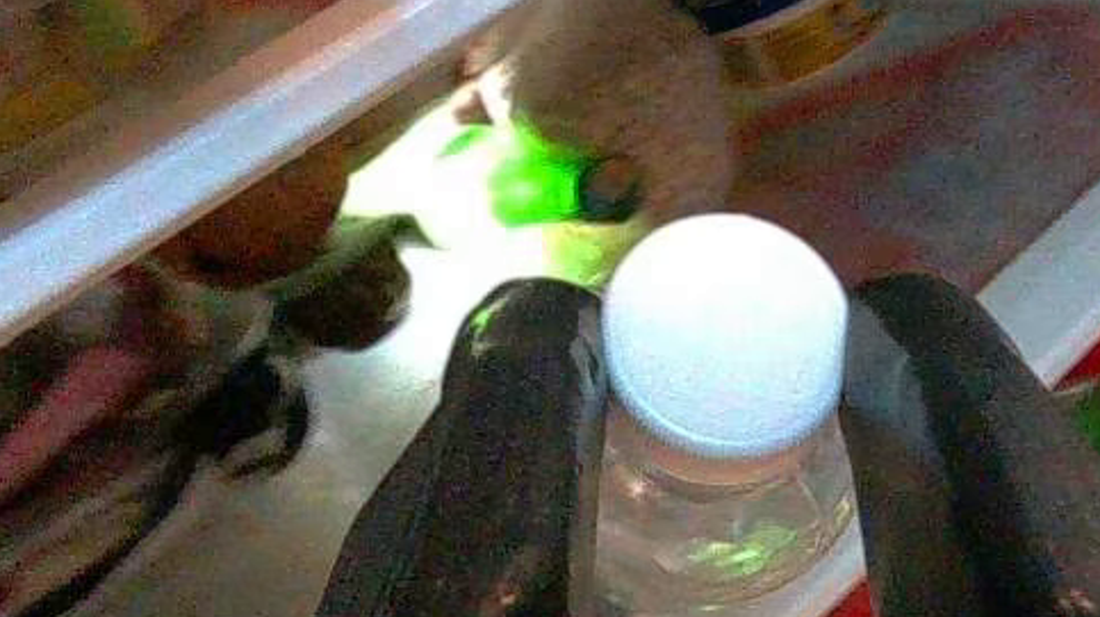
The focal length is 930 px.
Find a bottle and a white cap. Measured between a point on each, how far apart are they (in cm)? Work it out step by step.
Bottle: pixel (725, 467), depth: about 9.4 cm
White cap: pixel (725, 319), depth: about 9.7 cm
Offset across the image: about 1.5 cm
Depth offset = 9.7 - 9.4 = 0.3 cm
Total distance = sqrt(offset across the image^2 + depth offset^2) = sqrt(1.5^2 + 0.3^2) = 1.5 cm
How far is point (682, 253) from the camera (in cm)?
10.1
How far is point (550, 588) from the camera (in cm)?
6.1
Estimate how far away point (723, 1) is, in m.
0.45
